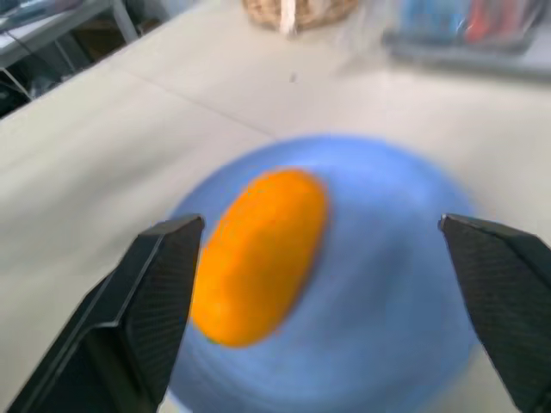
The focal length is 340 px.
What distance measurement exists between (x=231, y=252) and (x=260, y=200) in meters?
0.037

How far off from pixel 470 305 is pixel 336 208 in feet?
0.430

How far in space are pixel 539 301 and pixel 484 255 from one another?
0.018 m

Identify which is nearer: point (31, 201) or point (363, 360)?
point (363, 360)

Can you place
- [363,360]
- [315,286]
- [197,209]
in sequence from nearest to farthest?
[363,360], [315,286], [197,209]

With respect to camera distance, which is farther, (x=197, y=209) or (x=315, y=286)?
(x=197, y=209)

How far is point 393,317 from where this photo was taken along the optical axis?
6.30 inches

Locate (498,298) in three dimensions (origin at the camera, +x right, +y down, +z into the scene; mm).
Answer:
(51, 21, 75)

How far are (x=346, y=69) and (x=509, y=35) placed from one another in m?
0.130

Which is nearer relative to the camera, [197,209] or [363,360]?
[363,360]

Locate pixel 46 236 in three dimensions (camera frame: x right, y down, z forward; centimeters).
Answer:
(-19.2, 2.6, 28.9)

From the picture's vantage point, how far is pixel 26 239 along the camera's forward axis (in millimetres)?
294

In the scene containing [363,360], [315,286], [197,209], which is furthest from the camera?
[197,209]

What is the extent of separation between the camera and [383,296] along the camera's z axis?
0.556ft

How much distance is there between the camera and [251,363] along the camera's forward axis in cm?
16.8

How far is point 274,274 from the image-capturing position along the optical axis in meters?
0.169

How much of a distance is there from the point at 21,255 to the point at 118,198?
0.303ft

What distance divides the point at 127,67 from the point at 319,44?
0.998 ft

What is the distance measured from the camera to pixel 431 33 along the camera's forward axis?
11.19 inches

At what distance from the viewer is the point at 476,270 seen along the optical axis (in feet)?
0.274

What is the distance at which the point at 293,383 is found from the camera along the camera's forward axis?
15.7 cm

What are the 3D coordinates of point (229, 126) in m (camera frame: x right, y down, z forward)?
(-0.039, -0.076, 0.322)

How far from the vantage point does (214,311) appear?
156 millimetres
